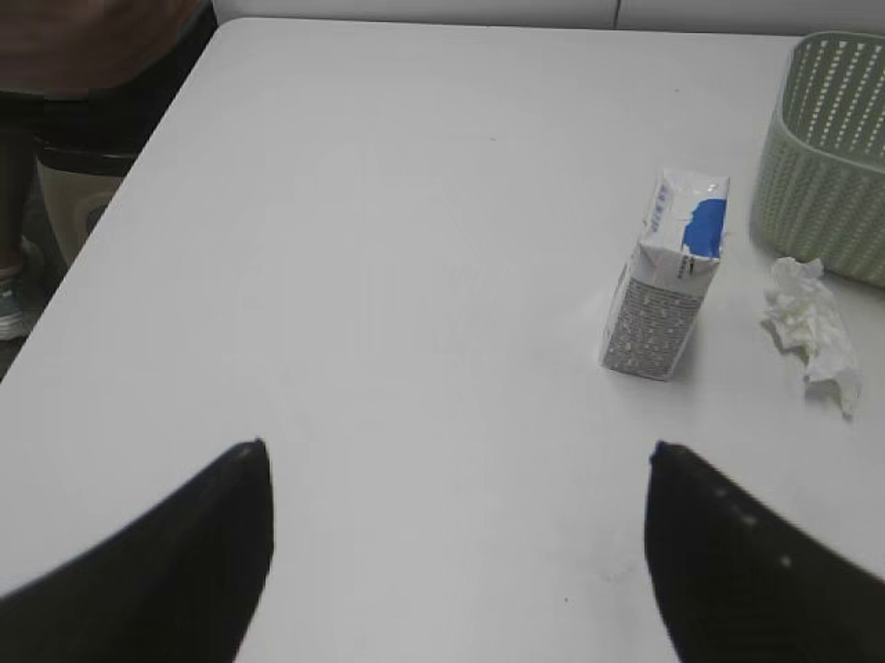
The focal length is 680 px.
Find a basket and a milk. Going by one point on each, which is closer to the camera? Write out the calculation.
Basket: pixel (828, 155), depth ≈ 38.4 cm
Milk: pixel (664, 274), depth ≈ 33.6 cm
Depths: 33.6 < 38.4
Closer: milk
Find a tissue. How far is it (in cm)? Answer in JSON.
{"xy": [812, 328], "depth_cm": 40.1}
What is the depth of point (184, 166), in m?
0.540
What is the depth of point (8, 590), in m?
0.335
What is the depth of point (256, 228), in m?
0.493
